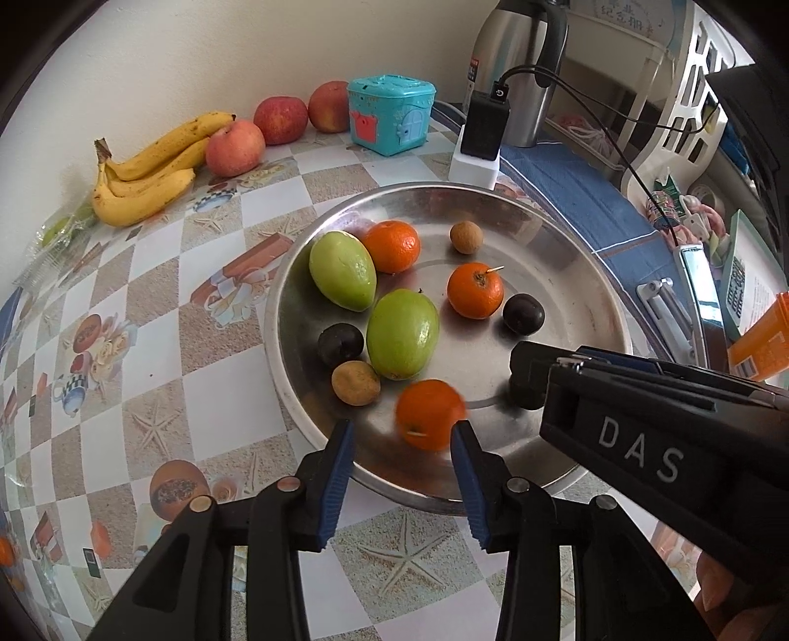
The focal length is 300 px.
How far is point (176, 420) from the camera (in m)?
0.156
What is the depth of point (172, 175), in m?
0.234
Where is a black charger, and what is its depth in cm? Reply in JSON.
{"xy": [481, 128], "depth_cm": 22.3}
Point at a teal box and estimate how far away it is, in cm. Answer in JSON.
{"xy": [392, 114], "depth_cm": 24.4}
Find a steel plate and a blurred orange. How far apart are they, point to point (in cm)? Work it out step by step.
Steel plate: pixel (272, 321), depth ~ 15.6 cm
Blurred orange: pixel (429, 414), depth ~ 13.9 cm
Difference in the image plane ~ 9.5 cm
Depth difference = 15.6 - 13.9 = 1.7 cm
Total distance = sqrt(difference in the image plane**2 + depth difference**2) = sqrt(9.5**2 + 1.7**2) = 9.7 cm
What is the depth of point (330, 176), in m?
0.268
